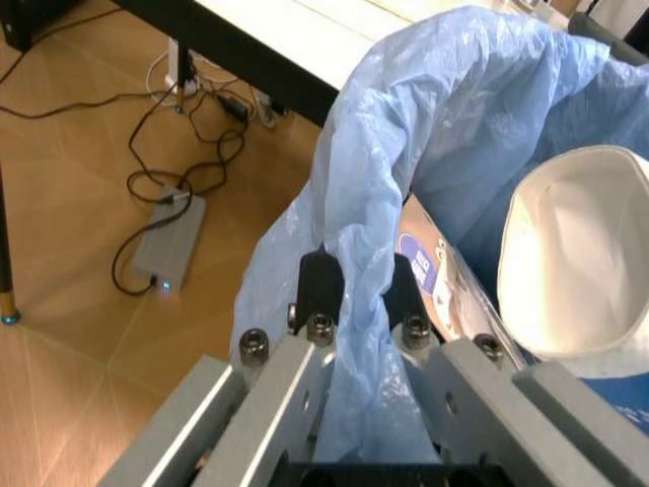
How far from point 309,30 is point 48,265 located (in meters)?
0.94

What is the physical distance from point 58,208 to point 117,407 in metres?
0.49

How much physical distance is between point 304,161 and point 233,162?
30.7 centimetres

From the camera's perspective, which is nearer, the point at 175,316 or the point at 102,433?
the point at 102,433

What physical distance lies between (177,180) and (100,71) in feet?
1.58

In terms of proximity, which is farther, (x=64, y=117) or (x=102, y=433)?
(x=64, y=117)

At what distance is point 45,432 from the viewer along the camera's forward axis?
714 millimetres

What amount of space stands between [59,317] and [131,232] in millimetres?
251

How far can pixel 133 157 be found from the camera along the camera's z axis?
1121mm

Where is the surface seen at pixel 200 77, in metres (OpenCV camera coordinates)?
(-0.532, -0.541, 1.424)

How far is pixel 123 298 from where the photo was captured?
2.950 ft

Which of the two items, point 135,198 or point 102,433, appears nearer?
point 102,433

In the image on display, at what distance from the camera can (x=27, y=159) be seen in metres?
0.98

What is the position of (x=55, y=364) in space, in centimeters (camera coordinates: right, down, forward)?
(-63.4, 21.4, 77.4)

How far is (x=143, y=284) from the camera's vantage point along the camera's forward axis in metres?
0.94

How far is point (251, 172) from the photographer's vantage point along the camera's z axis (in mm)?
1285

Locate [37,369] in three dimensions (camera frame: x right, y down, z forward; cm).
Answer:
(-66.3, 21.8, 75.8)

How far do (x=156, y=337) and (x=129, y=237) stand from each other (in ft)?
0.86

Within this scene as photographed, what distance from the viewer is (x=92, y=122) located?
1128mm

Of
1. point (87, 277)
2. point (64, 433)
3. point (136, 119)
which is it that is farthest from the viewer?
point (136, 119)

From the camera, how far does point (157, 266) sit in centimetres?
93.4

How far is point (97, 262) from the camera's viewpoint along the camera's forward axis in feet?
3.01

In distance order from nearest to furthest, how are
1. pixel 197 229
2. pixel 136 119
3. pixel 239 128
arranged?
pixel 197 229 → pixel 136 119 → pixel 239 128
